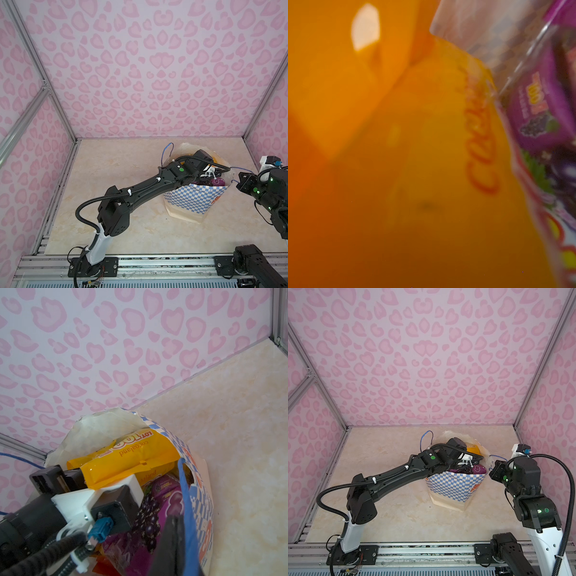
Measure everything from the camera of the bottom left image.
**Question:** Need depth of pixel (262, 354) from the camera. Reply in plain English.
**Answer:** Pixel (262, 354) is at a depth of 455 mm.

**Question:** I'd like the distance from the camera to pixel (182, 538). Reply in plain English.
**Answer:** The range from the camera to pixel (182, 538) is 72 mm.

**Question:** What's the depth of pixel (181, 399) in this frame? Reply in plain English.
**Answer:** The z-distance from the camera to pixel (181, 399) is 574 mm.

